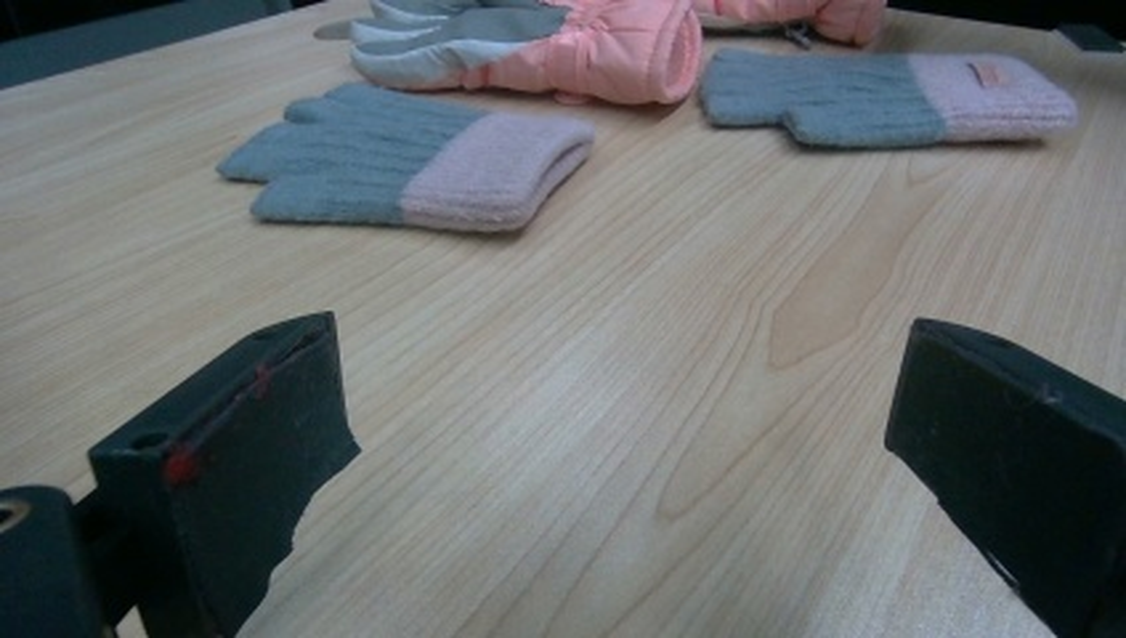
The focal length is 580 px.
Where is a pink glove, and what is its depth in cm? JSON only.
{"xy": [612, 49], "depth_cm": 27.2}
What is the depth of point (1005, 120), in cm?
25.3
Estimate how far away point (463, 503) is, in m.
0.137
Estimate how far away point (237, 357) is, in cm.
7.4
